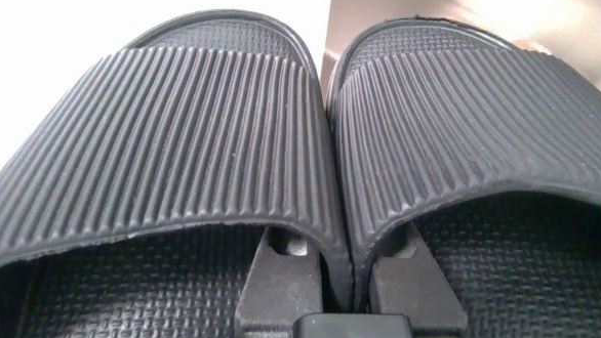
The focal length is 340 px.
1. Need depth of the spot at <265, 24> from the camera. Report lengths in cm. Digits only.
16.0
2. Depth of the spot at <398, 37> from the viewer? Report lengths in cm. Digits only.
16.3
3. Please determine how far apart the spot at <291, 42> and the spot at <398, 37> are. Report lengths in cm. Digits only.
5.3
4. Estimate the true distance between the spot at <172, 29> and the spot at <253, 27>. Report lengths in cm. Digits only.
3.6
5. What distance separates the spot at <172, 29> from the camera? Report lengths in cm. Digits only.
15.1
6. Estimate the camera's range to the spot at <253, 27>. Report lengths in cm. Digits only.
16.0
